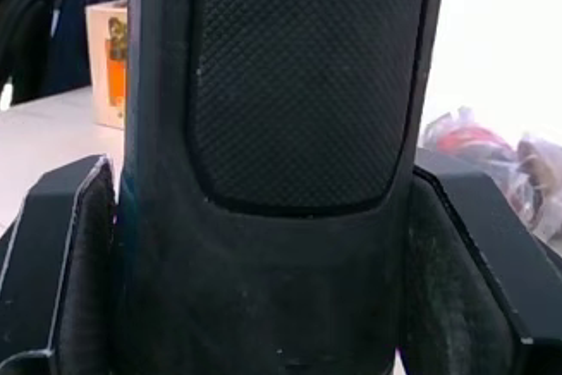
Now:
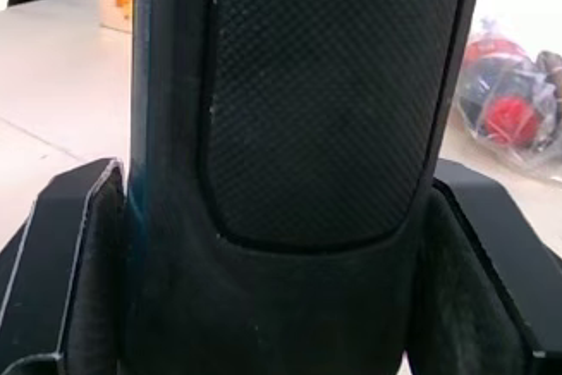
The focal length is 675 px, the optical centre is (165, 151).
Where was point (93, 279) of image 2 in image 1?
on the gripper
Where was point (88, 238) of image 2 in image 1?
on the gripper
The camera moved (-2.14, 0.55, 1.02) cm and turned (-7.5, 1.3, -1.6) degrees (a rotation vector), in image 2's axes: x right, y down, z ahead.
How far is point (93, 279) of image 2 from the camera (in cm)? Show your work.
Same point in image 1: it moves with the camera, so can't triangulate
Depth ≈ 7.2 cm
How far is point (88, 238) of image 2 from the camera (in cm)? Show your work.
Same point in image 1: it moves with the camera, so can't triangulate
Depth ≈ 7.4 cm
